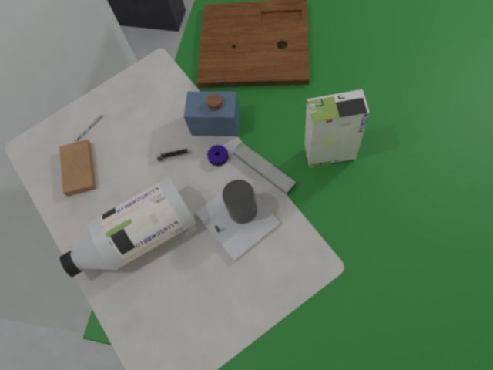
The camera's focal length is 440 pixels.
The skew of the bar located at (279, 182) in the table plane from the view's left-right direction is 41°.
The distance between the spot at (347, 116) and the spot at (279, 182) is 13.8 centimeters.
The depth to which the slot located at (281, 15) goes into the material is 0.5 centimeters.
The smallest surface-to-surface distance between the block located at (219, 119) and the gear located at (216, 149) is 1.9 centimeters.
